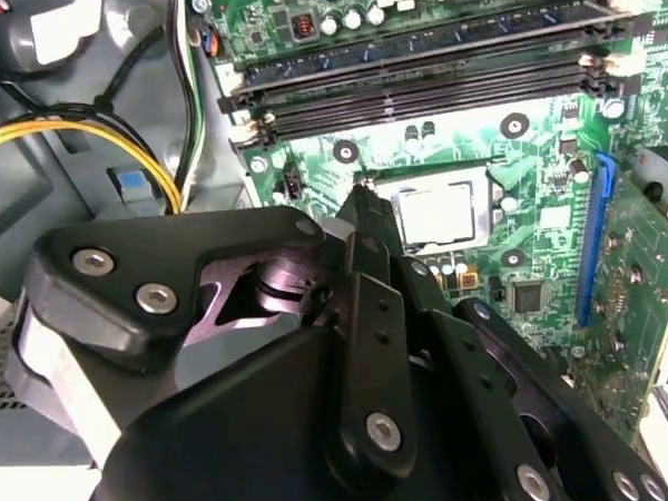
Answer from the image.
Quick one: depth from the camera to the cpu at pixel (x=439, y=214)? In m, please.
0.216 m.
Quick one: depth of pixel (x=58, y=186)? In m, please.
0.238 m.
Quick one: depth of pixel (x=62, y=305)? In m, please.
0.069 m.
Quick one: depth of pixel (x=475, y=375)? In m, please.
0.086 m.
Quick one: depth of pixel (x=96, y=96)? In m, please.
0.213 m.
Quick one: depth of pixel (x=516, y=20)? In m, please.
0.149 m.
